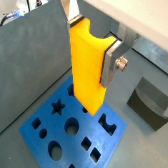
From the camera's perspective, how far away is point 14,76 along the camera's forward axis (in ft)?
1.17

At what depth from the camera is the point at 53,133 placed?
31.5cm

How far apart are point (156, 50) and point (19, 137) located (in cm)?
66.7

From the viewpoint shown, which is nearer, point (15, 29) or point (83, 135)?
point (83, 135)

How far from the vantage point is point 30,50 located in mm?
388

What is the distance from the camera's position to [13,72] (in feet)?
1.16

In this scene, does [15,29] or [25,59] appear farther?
[25,59]

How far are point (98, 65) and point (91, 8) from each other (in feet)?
1.49

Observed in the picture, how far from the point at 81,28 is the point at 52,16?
341 mm

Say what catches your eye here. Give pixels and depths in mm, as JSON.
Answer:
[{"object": "blue slab", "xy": [111, 138], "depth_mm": 318}]

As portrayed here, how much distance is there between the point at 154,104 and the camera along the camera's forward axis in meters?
0.43

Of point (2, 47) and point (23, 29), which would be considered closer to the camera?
point (2, 47)

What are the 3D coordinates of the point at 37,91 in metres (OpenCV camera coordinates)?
(-0.172, 0.022, 0.413)

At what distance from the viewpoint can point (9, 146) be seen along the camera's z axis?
338mm

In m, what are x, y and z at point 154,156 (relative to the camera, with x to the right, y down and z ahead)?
(0.222, 0.172, 0.349)

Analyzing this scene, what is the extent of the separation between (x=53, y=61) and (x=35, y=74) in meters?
0.08

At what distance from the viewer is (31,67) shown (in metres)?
0.39

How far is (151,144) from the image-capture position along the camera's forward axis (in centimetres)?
36.6
